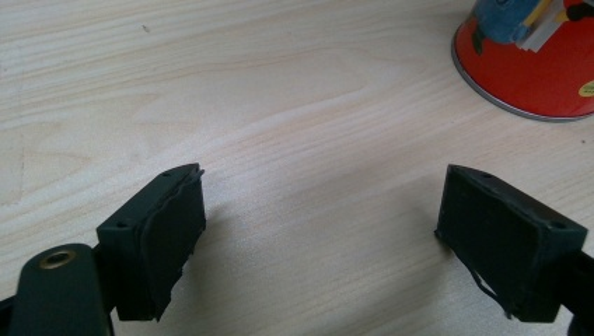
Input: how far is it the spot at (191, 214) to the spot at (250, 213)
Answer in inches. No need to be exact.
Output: 1 inch
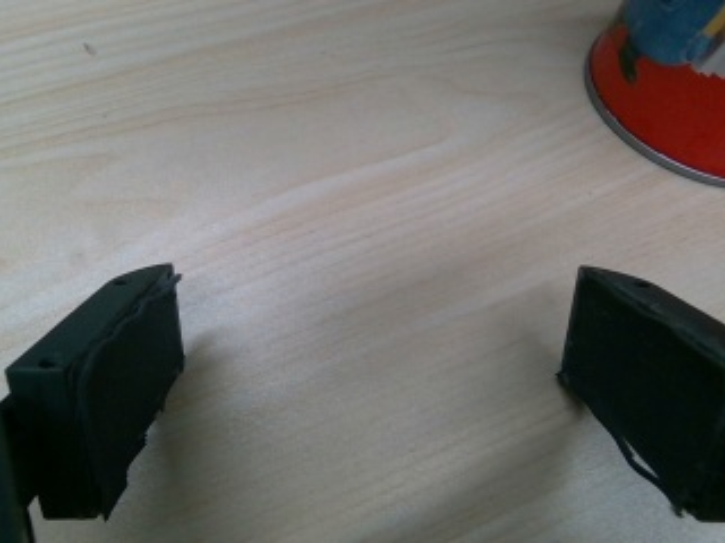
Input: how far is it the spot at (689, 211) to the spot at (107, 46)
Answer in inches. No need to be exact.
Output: 7 inches
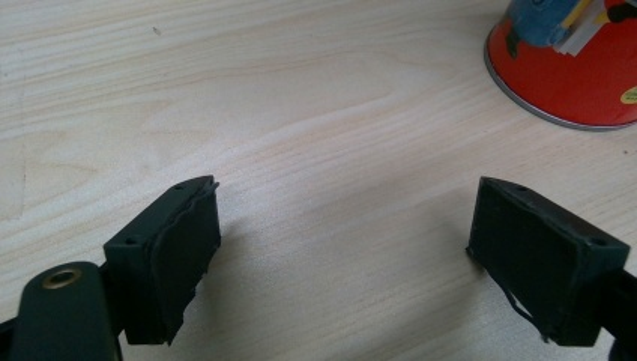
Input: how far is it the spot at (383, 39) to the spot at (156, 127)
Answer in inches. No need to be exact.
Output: 4 inches
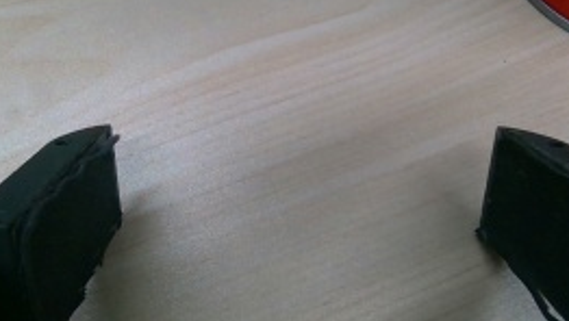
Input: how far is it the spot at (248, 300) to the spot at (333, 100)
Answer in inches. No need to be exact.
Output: 2 inches
